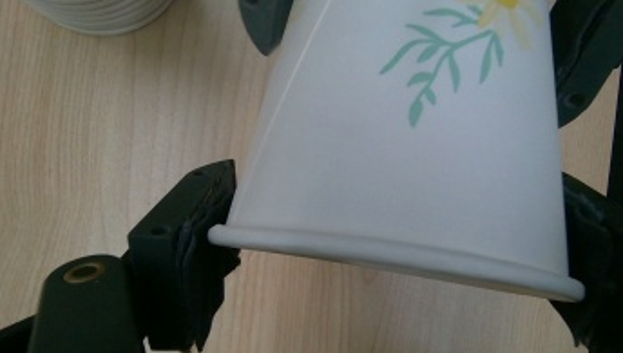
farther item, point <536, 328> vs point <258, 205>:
point <536, 328>
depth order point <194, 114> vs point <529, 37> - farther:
point <194, 114>
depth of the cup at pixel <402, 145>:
7 cm
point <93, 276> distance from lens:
7 cm
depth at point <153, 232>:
7 cm
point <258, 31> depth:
8 cm
